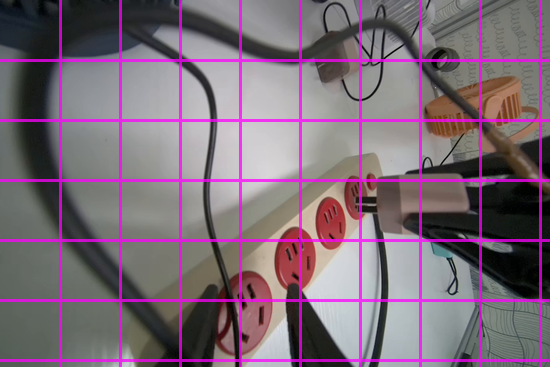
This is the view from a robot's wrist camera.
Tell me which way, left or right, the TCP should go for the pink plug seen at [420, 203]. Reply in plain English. Right.
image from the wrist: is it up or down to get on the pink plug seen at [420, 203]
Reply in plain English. Nudge it up.
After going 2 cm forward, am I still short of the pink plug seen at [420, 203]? Yes
